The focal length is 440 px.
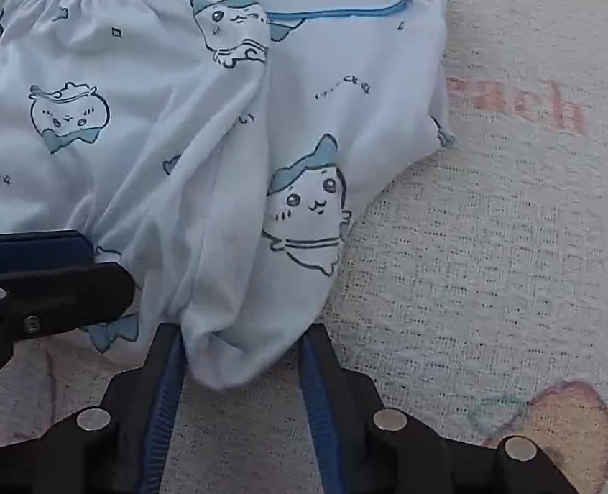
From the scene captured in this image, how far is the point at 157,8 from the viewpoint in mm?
143

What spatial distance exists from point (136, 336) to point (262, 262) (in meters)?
0.046

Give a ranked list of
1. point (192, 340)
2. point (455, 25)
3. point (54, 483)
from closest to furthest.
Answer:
1. point (54, 483)
2. point (192, 340)
3. point (455, 25)

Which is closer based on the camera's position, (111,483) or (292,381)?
(111,483)

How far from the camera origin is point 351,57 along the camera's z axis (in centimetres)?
14.0

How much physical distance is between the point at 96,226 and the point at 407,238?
100mm

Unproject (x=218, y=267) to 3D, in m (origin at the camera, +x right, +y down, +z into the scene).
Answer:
(-0.023, 0.006, 0.118)

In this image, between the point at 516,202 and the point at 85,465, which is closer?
the point at 85,465

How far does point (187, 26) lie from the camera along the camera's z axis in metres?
0.142

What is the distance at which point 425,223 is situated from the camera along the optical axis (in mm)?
138

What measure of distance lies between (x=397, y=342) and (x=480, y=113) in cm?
8.8

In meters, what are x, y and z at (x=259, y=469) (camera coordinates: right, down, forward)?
(-0.011, 0.065, 0.118)

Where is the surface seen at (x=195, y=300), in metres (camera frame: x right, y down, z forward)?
(-0.030, 0.015, 0.119)

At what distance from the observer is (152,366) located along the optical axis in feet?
0.309

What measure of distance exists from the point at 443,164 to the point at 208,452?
0.389 feet

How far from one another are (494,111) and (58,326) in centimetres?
16.1

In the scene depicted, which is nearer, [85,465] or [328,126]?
[85,465]

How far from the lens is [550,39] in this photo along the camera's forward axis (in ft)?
0.520

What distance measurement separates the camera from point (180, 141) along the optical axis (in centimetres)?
13.0

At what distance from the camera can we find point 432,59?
134 millimetres

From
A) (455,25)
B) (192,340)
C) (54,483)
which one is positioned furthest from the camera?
(455,25)

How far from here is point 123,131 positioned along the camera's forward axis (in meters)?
0.139

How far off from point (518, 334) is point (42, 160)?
171mm
